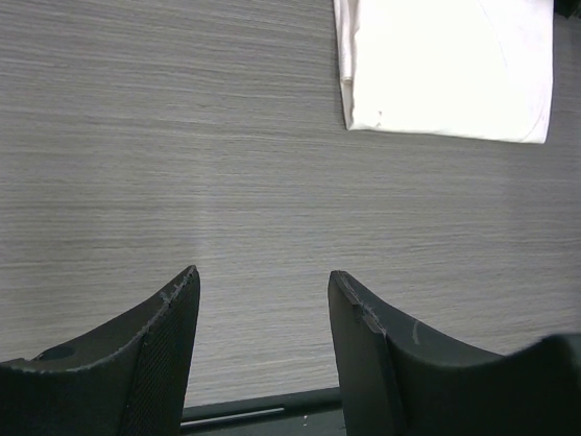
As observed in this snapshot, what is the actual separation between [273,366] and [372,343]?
28.3cm

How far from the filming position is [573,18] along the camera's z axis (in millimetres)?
502

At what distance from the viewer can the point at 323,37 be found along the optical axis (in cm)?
38.2

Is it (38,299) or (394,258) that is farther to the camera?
(394,258)

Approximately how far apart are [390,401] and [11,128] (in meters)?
0.322

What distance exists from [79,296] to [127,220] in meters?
0.067

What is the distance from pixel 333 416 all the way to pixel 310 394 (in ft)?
0.102

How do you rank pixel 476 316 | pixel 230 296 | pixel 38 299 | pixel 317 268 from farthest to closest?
pixel 476 316
pixel 317 268
pixel 230 296
pixel 38 299

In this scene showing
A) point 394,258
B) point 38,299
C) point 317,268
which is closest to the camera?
point 38,299

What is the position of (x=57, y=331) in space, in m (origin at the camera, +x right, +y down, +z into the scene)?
(-0.171, 0.083, 0.291)

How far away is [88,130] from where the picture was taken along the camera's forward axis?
30.6 centimetres

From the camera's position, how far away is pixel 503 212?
0.448 metres

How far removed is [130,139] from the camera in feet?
1.041

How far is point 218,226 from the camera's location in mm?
338

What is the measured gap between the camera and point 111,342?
0.261 feet

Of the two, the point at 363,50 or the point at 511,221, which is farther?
the point at 511,221

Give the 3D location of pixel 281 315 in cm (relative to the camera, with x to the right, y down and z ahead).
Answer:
(-0.8, 8.5, 35.3)

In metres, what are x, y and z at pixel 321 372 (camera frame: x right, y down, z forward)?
(0.028, 0.139, 0.364)

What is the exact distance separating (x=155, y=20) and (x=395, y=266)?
30.2cm

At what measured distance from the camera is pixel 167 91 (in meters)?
0.329

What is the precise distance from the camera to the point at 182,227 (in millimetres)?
327

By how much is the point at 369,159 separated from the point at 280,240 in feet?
0.388

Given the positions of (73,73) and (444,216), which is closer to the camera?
(73,73)
